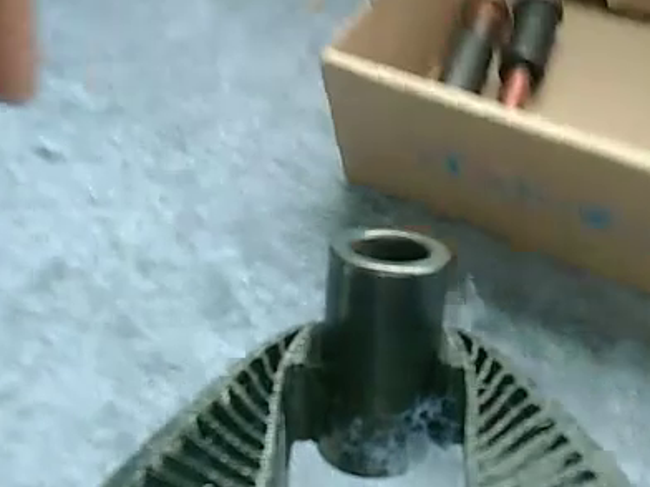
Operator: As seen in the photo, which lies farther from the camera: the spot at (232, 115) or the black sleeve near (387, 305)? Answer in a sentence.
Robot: That would be the spot at (232, 115).
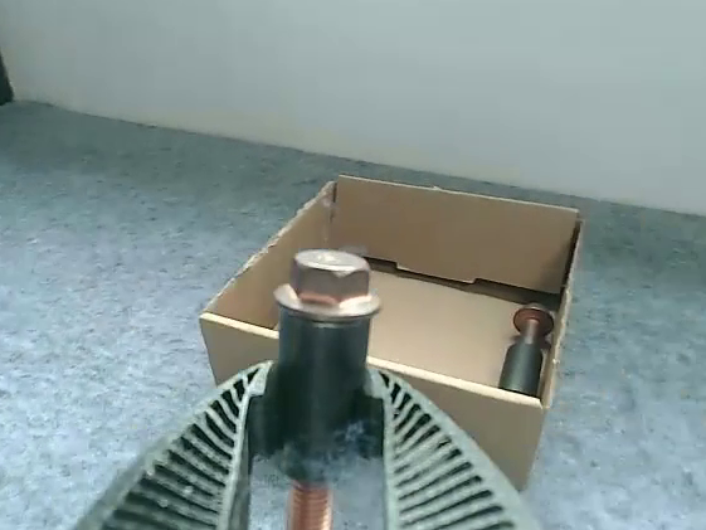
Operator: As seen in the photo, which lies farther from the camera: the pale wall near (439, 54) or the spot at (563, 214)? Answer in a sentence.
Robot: That would be the pale wall near (439, 54).
